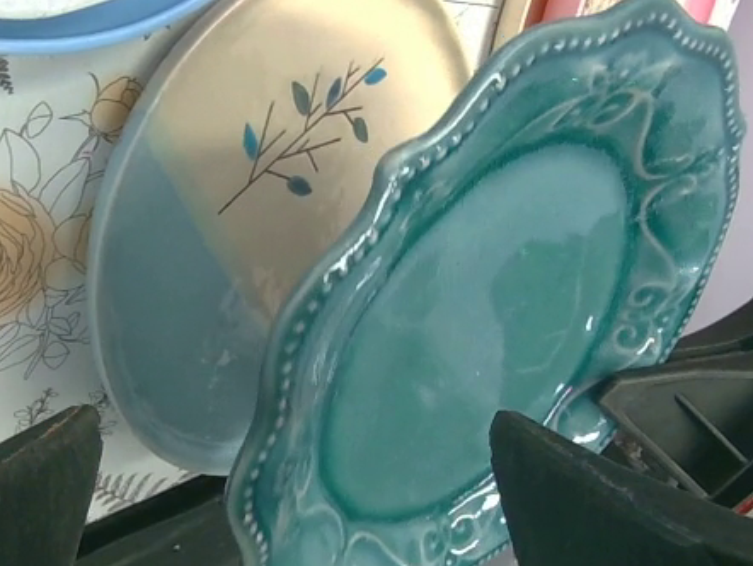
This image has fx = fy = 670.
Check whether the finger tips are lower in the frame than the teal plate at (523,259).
yes
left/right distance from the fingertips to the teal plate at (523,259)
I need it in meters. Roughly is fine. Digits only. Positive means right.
+0.07
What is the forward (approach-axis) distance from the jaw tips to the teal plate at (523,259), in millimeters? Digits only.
64
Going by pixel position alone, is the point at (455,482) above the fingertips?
no
